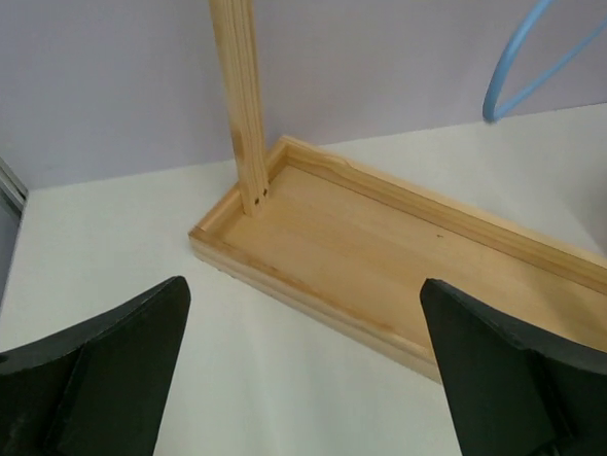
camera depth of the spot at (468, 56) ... 63.5 centimeters
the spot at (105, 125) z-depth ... 58.4 centimeters
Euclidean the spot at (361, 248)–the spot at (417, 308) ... 11.3 centimeters
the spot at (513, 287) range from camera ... 52.5 centimeters
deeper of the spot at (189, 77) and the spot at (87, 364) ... The spot at (189, 77)
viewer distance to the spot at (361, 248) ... 56.5 centimeters
